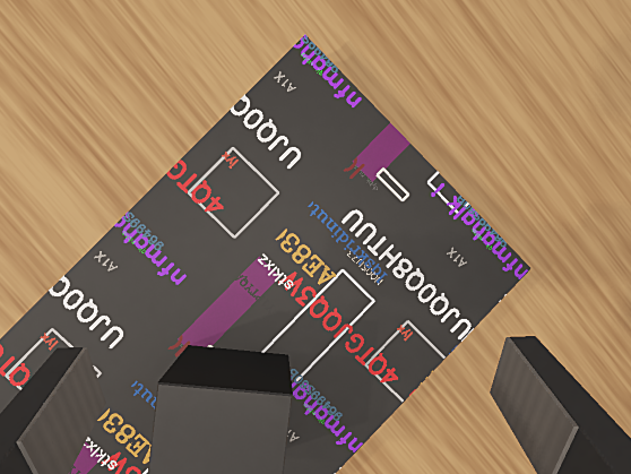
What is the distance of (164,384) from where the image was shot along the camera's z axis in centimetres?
12.5

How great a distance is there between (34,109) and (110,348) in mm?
128

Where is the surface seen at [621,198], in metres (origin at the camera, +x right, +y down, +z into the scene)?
(0.173, -0.022, 0.224)

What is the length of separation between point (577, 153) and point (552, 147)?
0.049 feet

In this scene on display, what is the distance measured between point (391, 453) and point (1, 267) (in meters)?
0.229

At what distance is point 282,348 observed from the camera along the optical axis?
0.574 ft

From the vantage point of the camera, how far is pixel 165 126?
19.7cm

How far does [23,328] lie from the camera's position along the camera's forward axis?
0.163 metres

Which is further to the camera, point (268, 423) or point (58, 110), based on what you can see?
point (58, 110)

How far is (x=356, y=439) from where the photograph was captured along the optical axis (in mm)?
179

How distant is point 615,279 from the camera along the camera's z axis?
0.223 m

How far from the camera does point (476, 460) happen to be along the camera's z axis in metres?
0.214

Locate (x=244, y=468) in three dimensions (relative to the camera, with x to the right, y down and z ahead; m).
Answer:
(-0.024, 0.080, 0.127)

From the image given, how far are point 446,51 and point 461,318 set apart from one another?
14.3cm

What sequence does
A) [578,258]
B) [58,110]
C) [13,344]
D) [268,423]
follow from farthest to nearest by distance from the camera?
1. [578,258]
2. [58,110]
3. [13,344]
4. [268,423]

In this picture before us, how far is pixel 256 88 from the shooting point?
0.174 metres

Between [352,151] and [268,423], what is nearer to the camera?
[268,423]
